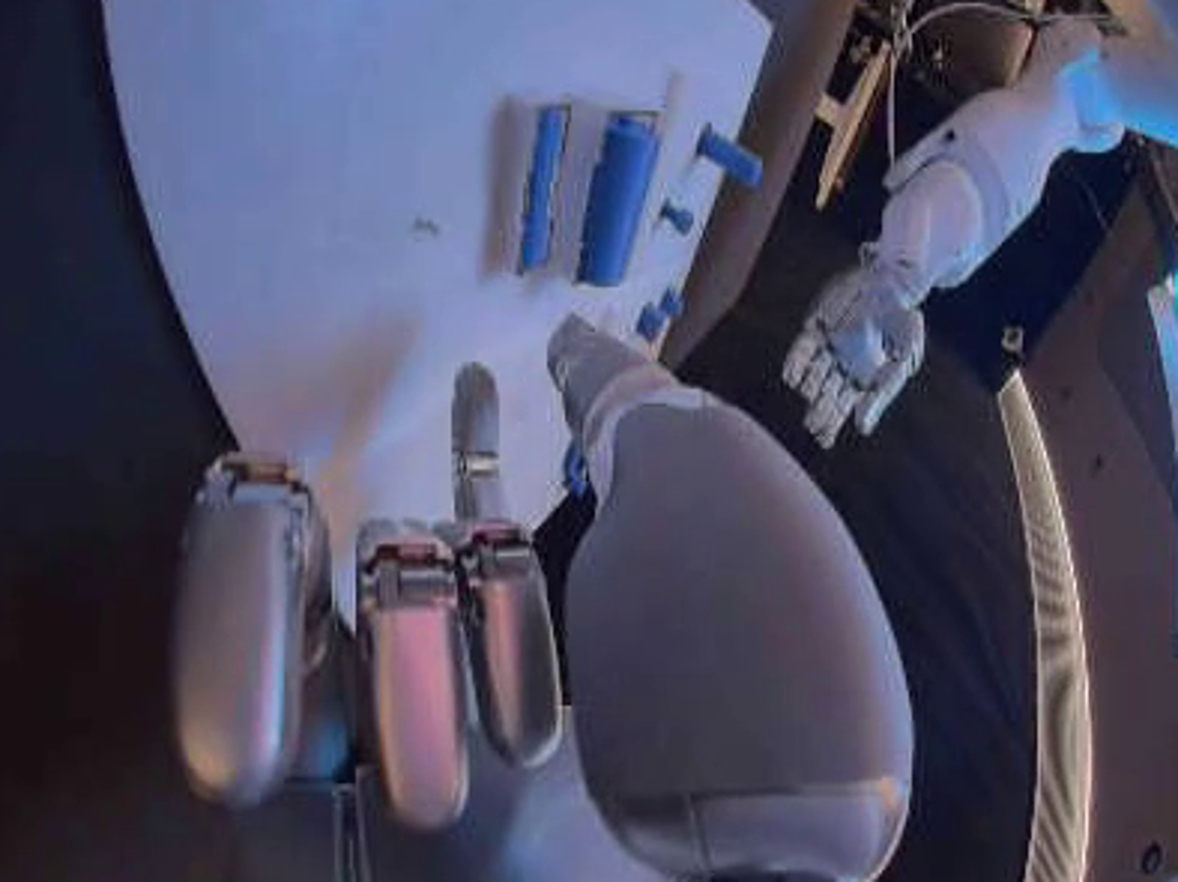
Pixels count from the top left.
If I'm looking through this camera, how far away is the block at (620,198)? [mm]
158 millimeters
Tell me the actual length of the block at (620,198). [mm]
66 millimeters
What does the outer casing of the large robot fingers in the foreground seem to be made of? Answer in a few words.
Smooth metal or hard plastic
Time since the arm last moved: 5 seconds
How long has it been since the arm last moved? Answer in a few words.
5 seconds
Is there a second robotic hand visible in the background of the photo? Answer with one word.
Yes
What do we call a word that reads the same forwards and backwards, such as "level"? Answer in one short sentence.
It is called a palindrome.
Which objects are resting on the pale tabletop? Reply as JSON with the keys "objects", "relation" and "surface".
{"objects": "blue pieces", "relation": "on", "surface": "pale tabletop"}
